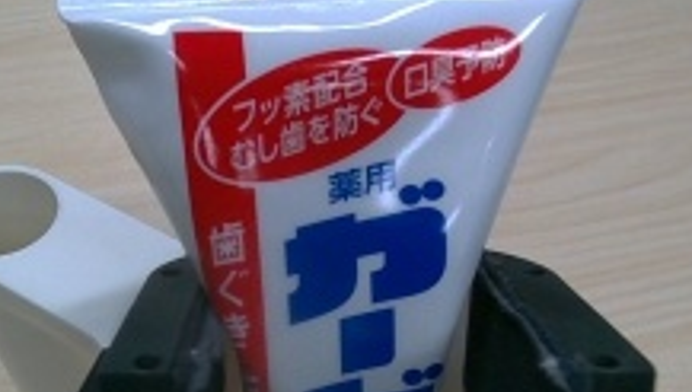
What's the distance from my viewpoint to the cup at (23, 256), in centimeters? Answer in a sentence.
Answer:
From the viewpoint of this photo, the cup at (23, 256) is 10.6 cm away.
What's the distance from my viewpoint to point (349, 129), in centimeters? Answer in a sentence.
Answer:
From the viewpoint of this photo, point (349, 129) is 8.2 cm away.
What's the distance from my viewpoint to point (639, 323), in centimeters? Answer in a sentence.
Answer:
From the viewpoint of this photo, point (639, 323) is 24.9 cm away.
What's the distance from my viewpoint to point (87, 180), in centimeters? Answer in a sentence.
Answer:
From the viewpoint of this photo, point (87, 180) is 24.9 cm away.
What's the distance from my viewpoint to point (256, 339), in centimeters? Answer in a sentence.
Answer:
From the viewpoint of this photo, point (256, 339) is 7.4 cm away.
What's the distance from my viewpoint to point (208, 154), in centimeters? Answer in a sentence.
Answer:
From the viewpoint of this photo, point (208, 154) is 8.0 cm away.
